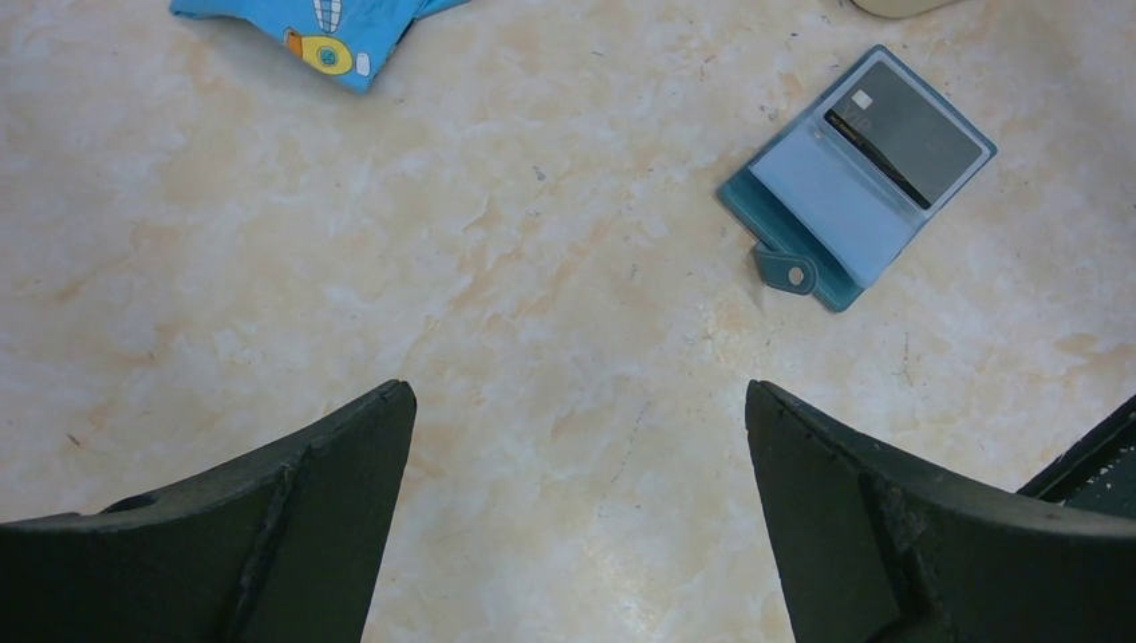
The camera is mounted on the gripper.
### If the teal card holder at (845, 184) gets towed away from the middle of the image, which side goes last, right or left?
left

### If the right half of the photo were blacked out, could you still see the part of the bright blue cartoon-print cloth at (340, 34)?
yes

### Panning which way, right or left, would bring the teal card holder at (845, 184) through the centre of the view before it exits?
right

